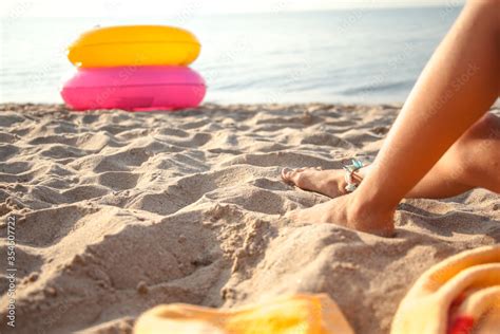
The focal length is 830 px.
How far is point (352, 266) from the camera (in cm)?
212.3
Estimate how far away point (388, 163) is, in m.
2.218
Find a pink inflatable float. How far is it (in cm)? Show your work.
Location: (134, 88)
Edges: (61, 90), (205, 87)
Size in pixels = sqrt((205 - 61)^2 + (90 - 87)^2) = 144 px
Actual size ≈ 80.2 cm
Distance from the camera = focal length * actual size / size in pixels = 830 * 80.2 / 144 = 462.3 cm
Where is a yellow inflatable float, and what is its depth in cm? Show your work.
Location: (134, 47)
Edges: (68, 49), (199, 44)
Size in pixels = sqrt((199 - 68)^2 + (49 - 44)^2) = 131 px
Actual size ≈ 75.7 cm
Distance from the camera = focal length * actual size / size in pixels = 830 * 75.7 / 131 = 479.6 cm
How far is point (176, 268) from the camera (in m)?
2.265
